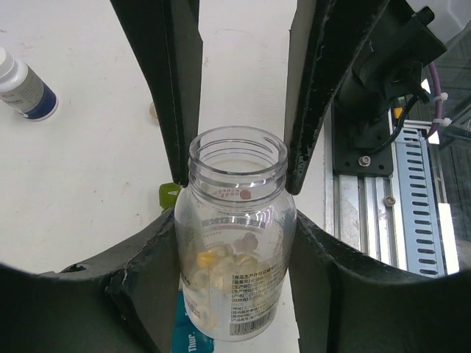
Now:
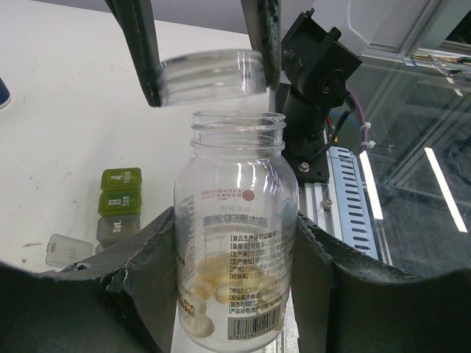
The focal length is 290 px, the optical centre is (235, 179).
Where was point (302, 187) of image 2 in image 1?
[361, 181]
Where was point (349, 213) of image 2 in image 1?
[414, 212]
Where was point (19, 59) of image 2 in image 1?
[55, 49]
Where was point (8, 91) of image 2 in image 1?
[54, 94]
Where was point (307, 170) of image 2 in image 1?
[368, 164]
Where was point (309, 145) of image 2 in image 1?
[371, 131]
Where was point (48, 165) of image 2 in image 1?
[107, 176]
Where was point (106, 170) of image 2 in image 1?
[162, 185]
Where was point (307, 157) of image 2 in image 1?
[369, 149]
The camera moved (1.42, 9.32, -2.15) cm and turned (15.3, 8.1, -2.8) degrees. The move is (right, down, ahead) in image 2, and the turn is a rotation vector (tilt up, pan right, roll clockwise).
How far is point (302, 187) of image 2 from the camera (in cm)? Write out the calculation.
Match in image 1: (361, 181)
Lens distortion: small
Corrected for the turn = (361, 181) rotated by (-15.3, -8.1, 2.8) degrees = (316, 264)
Shift in y = 264 - 187 = 77 px
Pixels from centre = 264 - 179 = 85 px
Depth = (focal length * move down - pixels from centre * move ahead) / shift = (290 * 9.32 - 85 * (-2.15)) / 77 = (2702.8 - (-182.75)) / 77 = 2885.55 / 77 = 37.5 cm
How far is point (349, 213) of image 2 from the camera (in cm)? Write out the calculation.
Match in image 1: (414, 212)
Lens distortion: small
Corrected for the turn = (414, 212) rotated by (-15.3, -8.1, 2.8) degrees = (368, 297)
Shift in y = 297 - 213 = 84 px
Pixels from centre = 297 - 179 = 118 px
Depth = (focal length * move down - pixels from centre * move ahead) / shift = (290 * 9.32 - 118 * (-2.15)) / 84 = (2702.8 - (-253.7)) / 84 = 2956.5 / 84 = 35.2 cm
